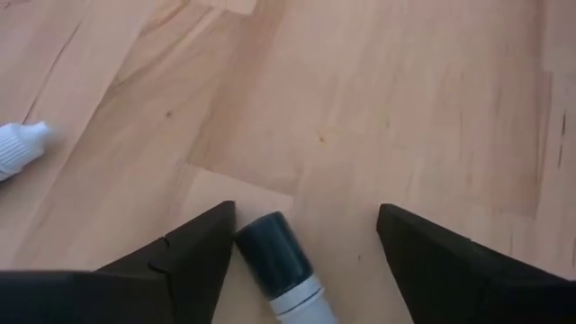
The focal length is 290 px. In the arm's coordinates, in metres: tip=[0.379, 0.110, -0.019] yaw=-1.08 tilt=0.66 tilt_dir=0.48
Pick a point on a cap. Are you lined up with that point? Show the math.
Cap: pixel (265, 231)
Spot straight below the gripper: (313, 213)
Offset right in the image ≈ -0.017 m
Offset up in the image ≈ -0.008 m
Image right, in the arm's axes = (cos(yaw), sin(yaw)) = (cos(-1.08), sin(-1.08)) = (0.471, -0.882)
Image up, in the arm's axes = (-sin(yaw), cos(yaw)) = (0.882, 0.471)
Move = offset right * image right + offset up * image up = -0.017 * (0.471, -0.882) + (-0.008) * (0.882, 0.471) = (-0.015, 0.011) m
New position = tip + move = (0.379, 0.110) + (-0.015, 0.011) = (0.364, 0.121) m
Distance to move = sqrt((-0.015)^2 + 0.011^2) = 0.019 m
Lined up (within 0.02 m)? 0.019 < 0.02, so yes
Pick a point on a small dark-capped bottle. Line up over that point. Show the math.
Small dark-capped bottle: pixel (274, 252)
Spot straight below the gripper: (313, 213)
Offset right in the image ≈ -0.015 m
Offset up in the image ≈ -0.015 m
Image right, in the arm's axes = (cos(yaw), sin(yaw)) = (cos(-1.08), sin(-1.08)) = (0.471, -0.882)
Image up, in the arm's axes = (-sin(yaw), cos(yaw)) = (0.882, 0.471)
Move = offset right * image right + offset up * image up = -0.015 * (0.471, -0.882) + (-0.015) * (0.882, 0.471) = (-0.020, 0.006) m
New position = tip + move = (0.379, 0.110) + (-0.020, 0.006) = (0.359, 0.116) m
Distance to move = sqrt((-0.020)^2 + 0.006^2) = 0.021 m
Lined up before the move (within 0.02 m)? 0.021 >= 0.02, so no
